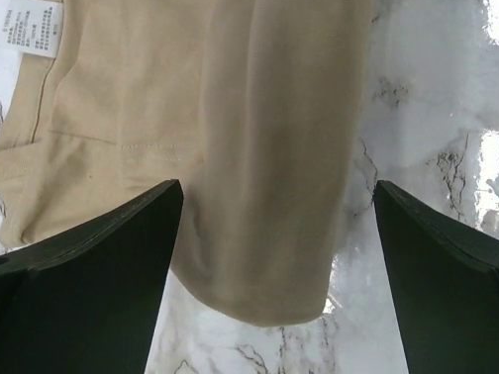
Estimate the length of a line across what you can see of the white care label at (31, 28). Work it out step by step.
Real size ~ 3.1 cm
Opposite edges: (27, 51), (37, 0)
Size in pixels = sqrt((37 - 27)**2 + (51 - 0)**2) = 52 px
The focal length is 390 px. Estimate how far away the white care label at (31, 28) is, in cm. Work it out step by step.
Depth = focal length * real size / size in pixels = 390 * 3.1 / 52 = 23.2 cm
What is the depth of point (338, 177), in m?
0.148
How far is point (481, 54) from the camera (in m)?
0.175
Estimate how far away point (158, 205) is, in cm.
12.4
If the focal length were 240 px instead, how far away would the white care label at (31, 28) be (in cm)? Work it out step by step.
Depth = focal length * real size / size in pixels = 240 * 3.1 / 52 = 14.3 cm
